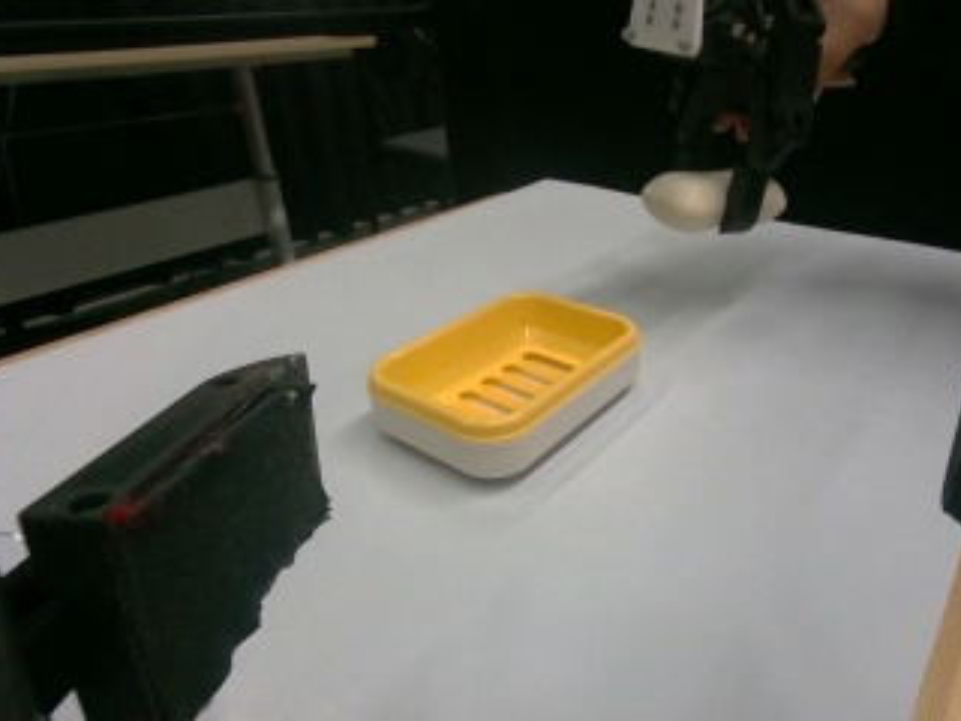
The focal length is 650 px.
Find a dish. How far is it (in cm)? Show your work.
Pixel: (506, 377)
Opposite edges: (399, 440), (633, 323)
Span in pixels = √((633 − 399)² + (440 − 323)²) = 262 px
Real span ≈ 13.5 cm
Distance = focal length × real span / span in pixels = 650 × 13.5 / 262 = 33.5 cm
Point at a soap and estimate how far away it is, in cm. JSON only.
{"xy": [704, 199], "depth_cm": 38.1}
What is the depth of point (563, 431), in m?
0.308
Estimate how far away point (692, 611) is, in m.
0.235
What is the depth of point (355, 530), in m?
0.272
